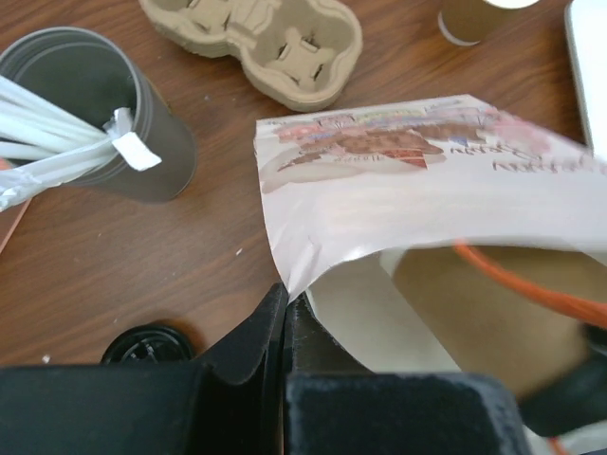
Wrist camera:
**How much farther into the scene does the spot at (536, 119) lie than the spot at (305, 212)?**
0.276 m.

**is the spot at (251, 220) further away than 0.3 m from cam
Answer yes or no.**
Yes.

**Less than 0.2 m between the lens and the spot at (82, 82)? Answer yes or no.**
No.

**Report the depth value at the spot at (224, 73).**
0.409 m.

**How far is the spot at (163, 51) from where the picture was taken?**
0.406 m.

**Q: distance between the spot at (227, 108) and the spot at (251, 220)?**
0.127 m.

